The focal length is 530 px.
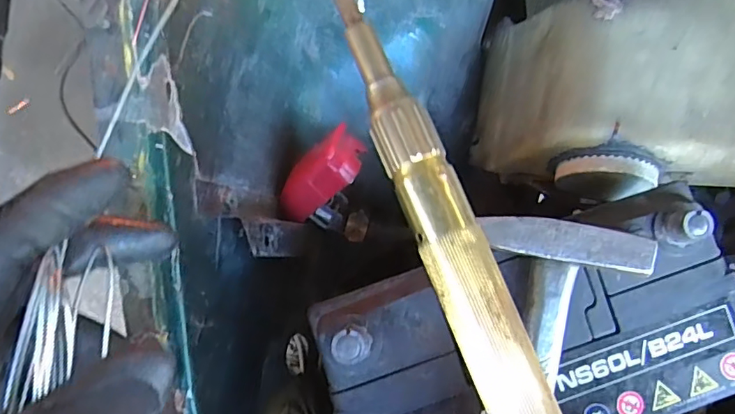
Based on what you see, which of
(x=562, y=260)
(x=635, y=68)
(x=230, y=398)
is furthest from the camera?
(x=635, y=68)

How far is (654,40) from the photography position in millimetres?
335

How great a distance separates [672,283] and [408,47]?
246 mm

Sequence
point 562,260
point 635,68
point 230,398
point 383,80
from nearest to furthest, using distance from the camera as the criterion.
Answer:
1. point 383,80
2. point 562,260
3. point 230,398
4. point 635,68

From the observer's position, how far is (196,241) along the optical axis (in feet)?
0.913

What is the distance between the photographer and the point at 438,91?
420 mm

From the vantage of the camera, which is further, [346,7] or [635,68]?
[635,68]

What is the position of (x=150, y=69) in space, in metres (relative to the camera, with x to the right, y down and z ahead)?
(-0.098, -0.063, 0.269)

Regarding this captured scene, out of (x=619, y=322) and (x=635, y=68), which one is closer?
(x=619, y=322)

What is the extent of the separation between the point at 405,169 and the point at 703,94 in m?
0.241

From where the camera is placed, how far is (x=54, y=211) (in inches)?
7.91

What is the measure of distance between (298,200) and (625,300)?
212 millimetres

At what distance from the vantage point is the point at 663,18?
0.338 meters

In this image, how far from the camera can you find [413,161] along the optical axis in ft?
0.700

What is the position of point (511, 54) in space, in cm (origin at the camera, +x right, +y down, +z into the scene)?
(11.8, -12.4, 43.0)

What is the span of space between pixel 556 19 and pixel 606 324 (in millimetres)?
224

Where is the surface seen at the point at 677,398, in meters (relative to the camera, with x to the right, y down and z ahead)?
(0.167, 0.103, 0.258)

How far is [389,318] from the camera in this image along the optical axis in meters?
0.280

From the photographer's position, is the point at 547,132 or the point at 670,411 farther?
the point at 547,132

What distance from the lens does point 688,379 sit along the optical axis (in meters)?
0.260

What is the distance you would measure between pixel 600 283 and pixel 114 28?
10.69 inches

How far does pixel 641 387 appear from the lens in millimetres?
261

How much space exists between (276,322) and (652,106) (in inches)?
11.57
